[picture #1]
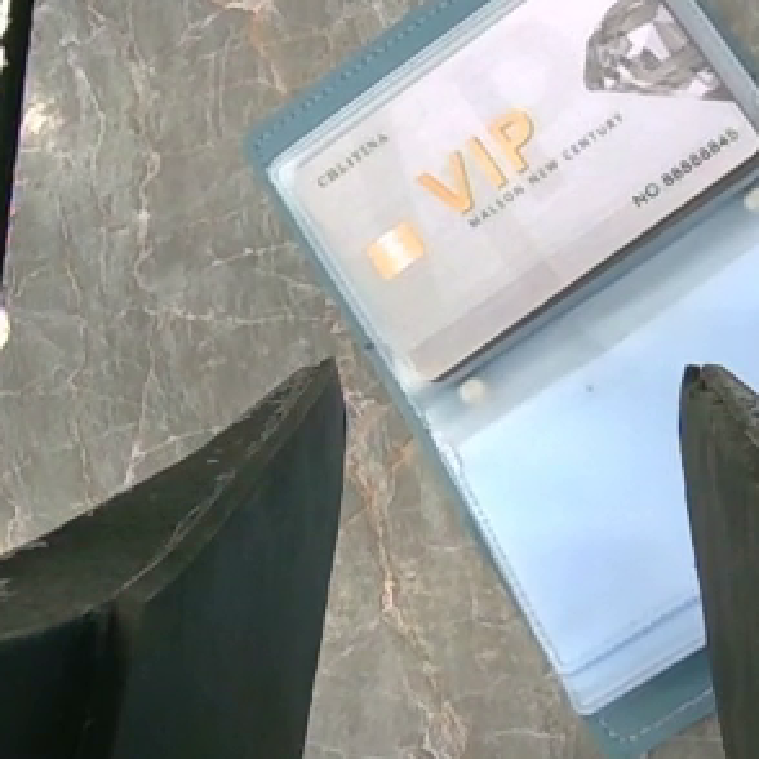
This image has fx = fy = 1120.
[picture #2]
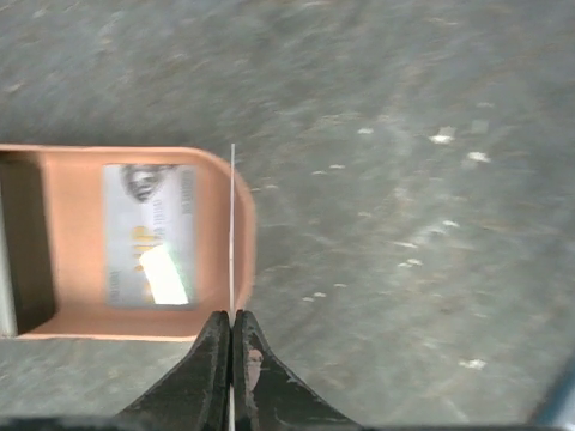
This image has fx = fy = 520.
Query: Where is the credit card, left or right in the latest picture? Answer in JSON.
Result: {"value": "left"}
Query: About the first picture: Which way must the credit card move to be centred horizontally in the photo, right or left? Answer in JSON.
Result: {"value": "left"}
